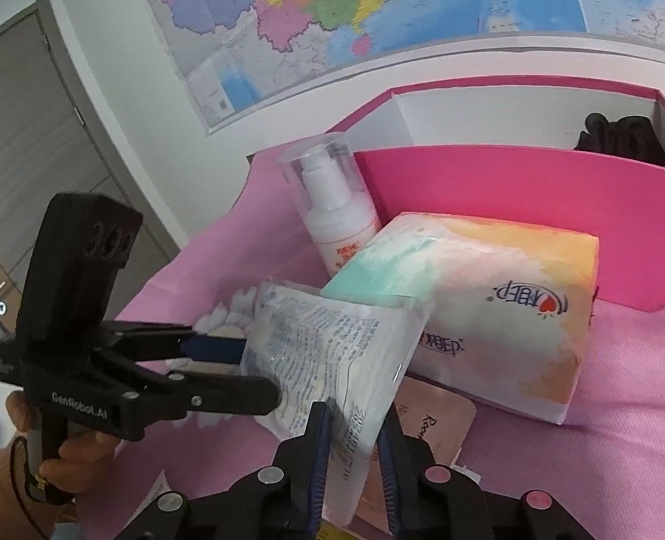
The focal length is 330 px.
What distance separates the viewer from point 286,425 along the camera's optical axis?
14.0 centimetres

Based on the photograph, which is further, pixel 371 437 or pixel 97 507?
pixel 97 507

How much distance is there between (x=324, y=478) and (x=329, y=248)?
0.475 feet

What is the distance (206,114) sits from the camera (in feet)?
2.282

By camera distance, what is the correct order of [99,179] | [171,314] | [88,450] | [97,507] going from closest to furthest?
[88,450], [97,507], [171,314], [99,179]

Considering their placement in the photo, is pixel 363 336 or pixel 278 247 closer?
pixel 363 336

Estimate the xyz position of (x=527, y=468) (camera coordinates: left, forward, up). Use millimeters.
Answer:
(-83, 105, -81)

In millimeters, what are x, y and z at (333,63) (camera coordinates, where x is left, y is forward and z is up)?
(5, 415, 302)

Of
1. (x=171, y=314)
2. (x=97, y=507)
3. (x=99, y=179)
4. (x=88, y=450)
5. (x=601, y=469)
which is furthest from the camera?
(x=99, y=179)

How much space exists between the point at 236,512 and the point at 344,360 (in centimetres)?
6.5

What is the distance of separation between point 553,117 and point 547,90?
0.028m

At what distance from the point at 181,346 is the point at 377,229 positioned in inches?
5.77

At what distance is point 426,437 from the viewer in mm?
127

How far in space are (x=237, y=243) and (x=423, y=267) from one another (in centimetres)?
32.0

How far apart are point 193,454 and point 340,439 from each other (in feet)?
0.449

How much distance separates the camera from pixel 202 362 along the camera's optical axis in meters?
0.210

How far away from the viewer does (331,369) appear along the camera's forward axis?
4.57 inches

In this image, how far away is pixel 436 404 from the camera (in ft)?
0.455

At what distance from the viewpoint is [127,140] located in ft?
3.777

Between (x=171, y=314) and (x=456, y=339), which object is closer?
(x=456, y=339)

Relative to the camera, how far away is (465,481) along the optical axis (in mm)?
63

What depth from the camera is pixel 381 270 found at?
159 millimetres

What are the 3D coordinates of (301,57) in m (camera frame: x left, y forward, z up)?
(0.053, 0.437, 0.333)
